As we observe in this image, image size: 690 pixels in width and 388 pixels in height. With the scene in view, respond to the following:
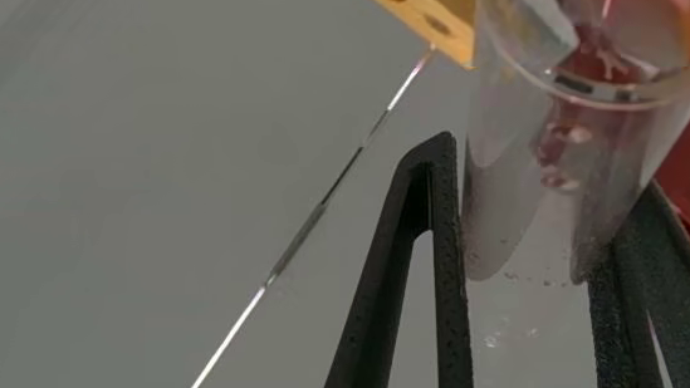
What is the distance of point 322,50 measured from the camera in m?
0.45

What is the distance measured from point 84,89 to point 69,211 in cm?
6.3

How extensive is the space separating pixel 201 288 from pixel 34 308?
0.272ft

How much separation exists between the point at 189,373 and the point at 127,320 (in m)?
0.04

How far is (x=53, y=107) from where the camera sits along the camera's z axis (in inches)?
17.11

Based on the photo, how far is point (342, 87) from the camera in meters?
0.45

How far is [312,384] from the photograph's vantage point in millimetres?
462

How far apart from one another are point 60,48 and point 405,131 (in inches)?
7.21

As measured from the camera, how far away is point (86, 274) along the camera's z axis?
0.44 m

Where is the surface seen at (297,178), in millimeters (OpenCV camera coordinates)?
(-24, -8, 453)

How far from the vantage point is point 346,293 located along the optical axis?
46.0 centimetres

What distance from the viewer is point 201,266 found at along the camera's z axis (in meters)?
0.45

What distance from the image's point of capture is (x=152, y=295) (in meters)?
0.45

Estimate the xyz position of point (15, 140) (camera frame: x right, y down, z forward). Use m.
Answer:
(-0.163, -0.027, 0.432)

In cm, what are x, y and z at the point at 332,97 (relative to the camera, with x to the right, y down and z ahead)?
(-0.5, -5.3, 45.2)

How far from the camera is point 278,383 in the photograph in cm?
46.0
